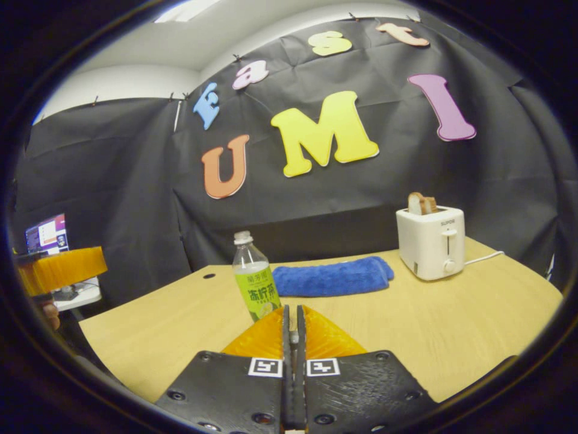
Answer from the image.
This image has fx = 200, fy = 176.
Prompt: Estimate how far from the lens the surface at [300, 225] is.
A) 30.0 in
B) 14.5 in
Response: A) 30.0 in

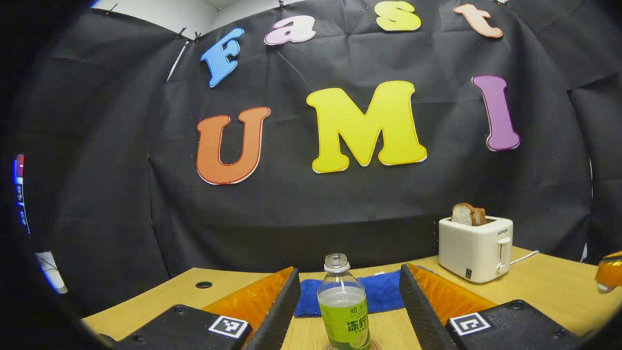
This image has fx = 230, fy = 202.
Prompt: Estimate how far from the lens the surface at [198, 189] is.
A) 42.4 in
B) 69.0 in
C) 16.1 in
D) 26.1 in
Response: D) 26.1 in

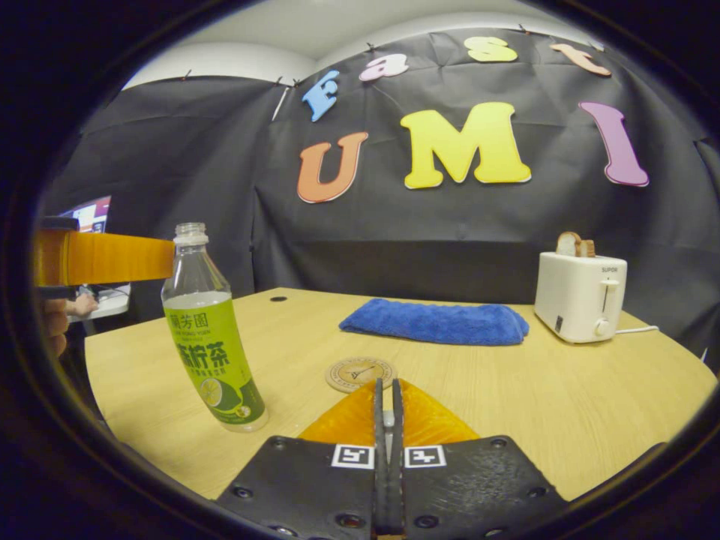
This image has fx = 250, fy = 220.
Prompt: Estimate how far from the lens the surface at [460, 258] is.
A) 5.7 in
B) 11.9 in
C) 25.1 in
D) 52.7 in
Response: C) 25.1 in

